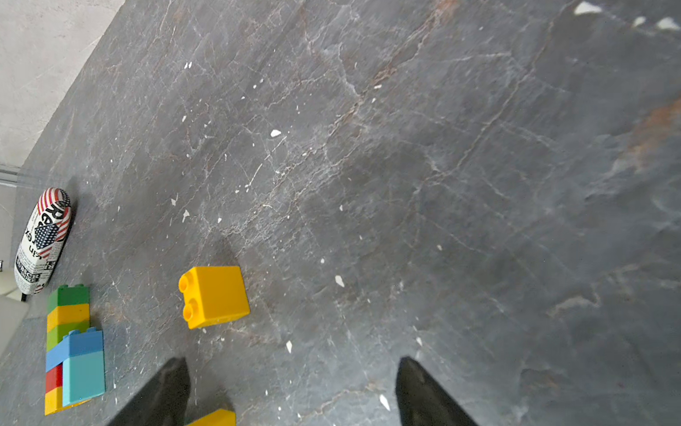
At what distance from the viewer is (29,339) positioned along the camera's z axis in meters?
0.39

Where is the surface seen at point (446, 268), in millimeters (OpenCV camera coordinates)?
(47, 23, 146)

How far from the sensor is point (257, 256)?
20.0cm

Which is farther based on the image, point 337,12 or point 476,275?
point 337,12

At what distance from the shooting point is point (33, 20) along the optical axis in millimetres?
366

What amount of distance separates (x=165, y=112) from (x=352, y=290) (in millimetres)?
261

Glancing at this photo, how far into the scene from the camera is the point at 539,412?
126 millimetres

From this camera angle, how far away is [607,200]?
12.5 centimetres

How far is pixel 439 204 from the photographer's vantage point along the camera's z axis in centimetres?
15.1

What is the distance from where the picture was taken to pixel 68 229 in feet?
1.20

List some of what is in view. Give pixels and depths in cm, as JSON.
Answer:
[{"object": "loose yellow brick", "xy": [216, 298], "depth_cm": 17.6}]

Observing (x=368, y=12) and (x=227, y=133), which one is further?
(x=227, y=133)

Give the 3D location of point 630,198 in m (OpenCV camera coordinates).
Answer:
(0.101, -0.005, 0.123)

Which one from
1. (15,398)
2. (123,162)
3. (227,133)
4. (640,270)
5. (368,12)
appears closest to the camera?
(640,270)

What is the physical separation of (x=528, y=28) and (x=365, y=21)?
86 mm

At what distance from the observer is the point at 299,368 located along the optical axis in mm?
174

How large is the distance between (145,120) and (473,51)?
1.051ft

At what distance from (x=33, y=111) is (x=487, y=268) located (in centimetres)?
77.4
